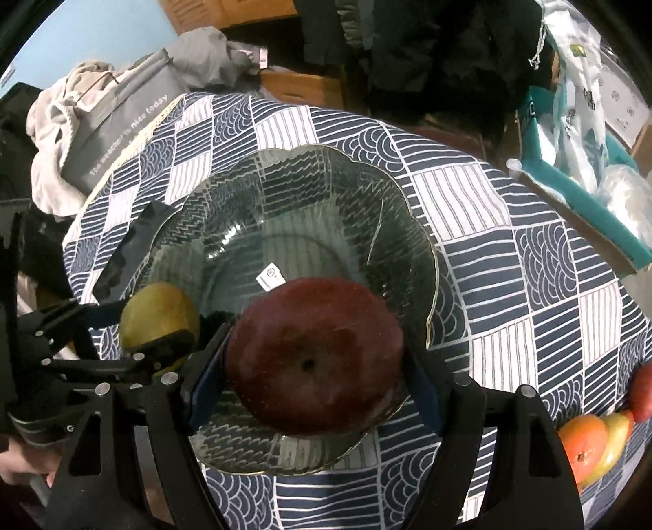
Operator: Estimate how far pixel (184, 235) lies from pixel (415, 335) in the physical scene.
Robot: 24.6 cm
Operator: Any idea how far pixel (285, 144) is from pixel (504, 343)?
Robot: 28.7 cm
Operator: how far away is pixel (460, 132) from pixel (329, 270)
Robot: 59.0 cm
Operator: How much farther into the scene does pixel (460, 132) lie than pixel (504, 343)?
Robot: 36.9 cm
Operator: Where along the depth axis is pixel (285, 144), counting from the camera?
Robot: 26.2 cm
